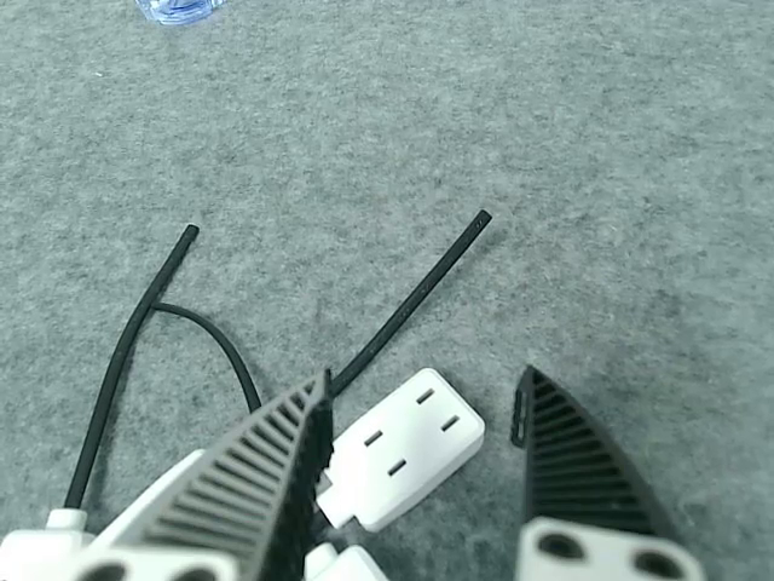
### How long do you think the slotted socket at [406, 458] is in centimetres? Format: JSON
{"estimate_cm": 5.7}

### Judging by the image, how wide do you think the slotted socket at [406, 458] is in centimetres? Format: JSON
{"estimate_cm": 3.3}

